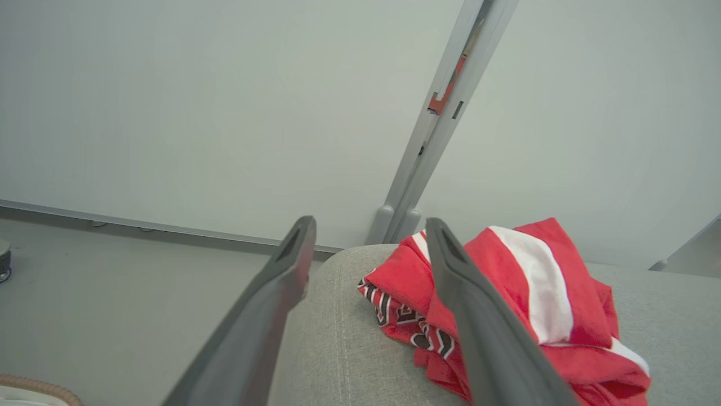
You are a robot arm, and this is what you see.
Operator: For this image, determine the depth of the surface at column 94, row 135. Report lengths in m.
Robot: about 0.492 m
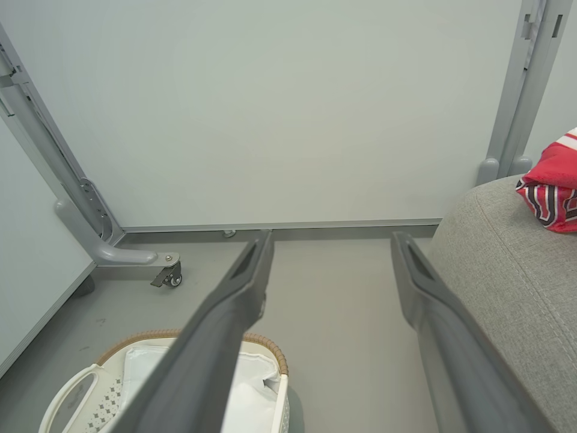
Operator: For this image, determine the depth of the surface at column 282, row 89. Report lengths in m.
Robot: about 0.585 m
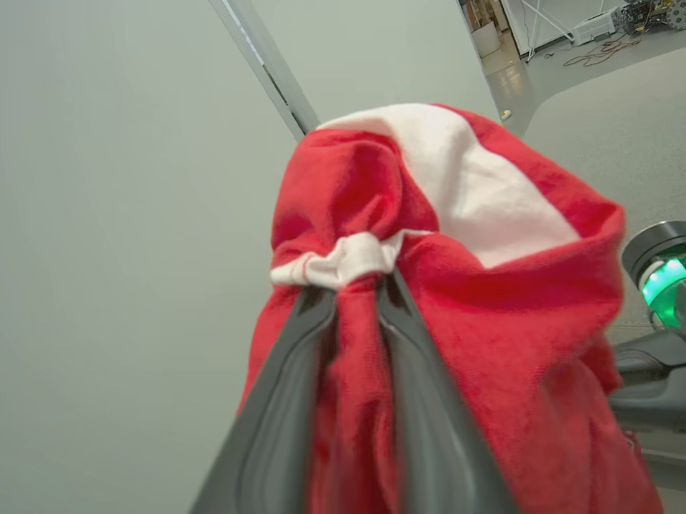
Operator: For this image, determine the depth of the surface at column 49, row 48. Report lengths in m.
Robot: about 0.405 m
